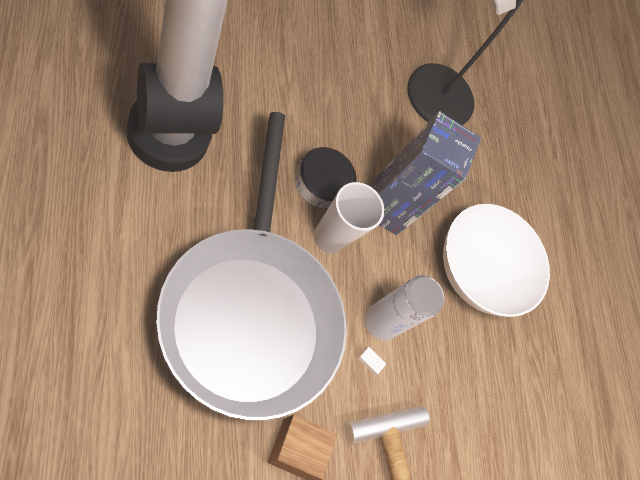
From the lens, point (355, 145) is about 105.0 cm away.
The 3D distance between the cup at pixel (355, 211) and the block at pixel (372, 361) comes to 20.3 cm.
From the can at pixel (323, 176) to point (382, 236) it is 12.7 cm.
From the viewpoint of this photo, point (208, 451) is 81.7 cm away.
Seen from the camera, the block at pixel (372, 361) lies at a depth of 92.0 cm.
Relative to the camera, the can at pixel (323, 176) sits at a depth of 96.9 cm.
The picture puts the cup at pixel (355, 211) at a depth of 93.9 cm.
